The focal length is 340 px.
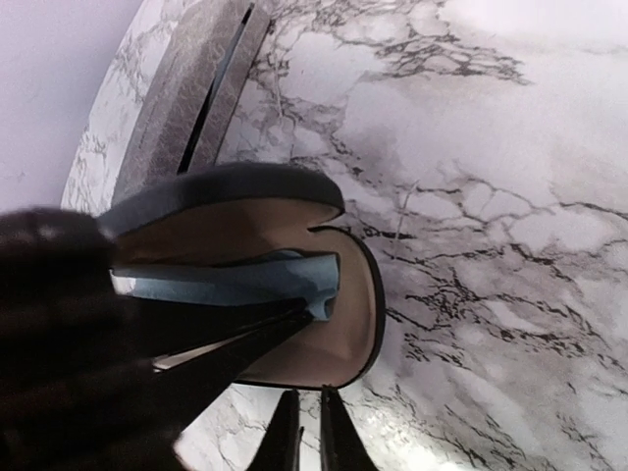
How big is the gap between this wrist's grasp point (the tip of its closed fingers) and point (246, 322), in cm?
3.4

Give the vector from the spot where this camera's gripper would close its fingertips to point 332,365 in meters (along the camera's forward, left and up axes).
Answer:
(0.027, -0.009, 0.002)

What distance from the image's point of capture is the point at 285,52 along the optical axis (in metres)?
0.176

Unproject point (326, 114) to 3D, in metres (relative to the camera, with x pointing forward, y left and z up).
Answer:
(0.151, -0.009, 0.055)

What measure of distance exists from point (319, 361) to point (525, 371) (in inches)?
2.96

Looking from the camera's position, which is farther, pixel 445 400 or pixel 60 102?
pixel 60 102

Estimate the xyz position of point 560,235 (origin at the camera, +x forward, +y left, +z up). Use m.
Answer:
(0.087, -0.081, -0.001)

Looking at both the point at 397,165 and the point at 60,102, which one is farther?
the point at 60,102

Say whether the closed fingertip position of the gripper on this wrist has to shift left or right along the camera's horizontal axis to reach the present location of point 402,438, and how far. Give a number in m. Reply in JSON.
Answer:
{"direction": "right", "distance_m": 0.035}

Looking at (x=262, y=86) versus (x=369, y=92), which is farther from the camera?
(x=262, y=86)

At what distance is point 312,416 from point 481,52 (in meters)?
0.167

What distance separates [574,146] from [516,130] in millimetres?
22

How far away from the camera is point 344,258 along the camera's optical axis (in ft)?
0.408

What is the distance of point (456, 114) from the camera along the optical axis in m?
0.114

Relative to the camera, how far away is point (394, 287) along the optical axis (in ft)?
0.395

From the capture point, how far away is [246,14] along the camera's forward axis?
0.569 feet

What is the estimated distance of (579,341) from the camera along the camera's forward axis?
7.8 centimetres

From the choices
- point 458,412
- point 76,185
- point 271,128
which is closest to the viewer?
point 458,412

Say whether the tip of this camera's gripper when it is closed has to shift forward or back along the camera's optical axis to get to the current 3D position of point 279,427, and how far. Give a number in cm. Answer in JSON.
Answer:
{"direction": "back", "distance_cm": 2.2}

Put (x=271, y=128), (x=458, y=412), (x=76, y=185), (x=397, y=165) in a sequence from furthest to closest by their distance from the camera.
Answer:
(x=76, y=185) > (x=271, y=128) > (x=397, y=165) > (x=458, y=412)

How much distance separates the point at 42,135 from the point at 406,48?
581mm

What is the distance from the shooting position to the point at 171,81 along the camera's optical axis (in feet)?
0.575

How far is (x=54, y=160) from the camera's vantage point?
1.532ft

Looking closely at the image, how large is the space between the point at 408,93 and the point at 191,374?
0.129 meters

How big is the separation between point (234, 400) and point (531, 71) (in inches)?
7.97

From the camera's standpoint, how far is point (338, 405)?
8.0 cm

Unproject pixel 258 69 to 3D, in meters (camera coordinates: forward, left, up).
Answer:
(0.187, 0.029, 0.099)
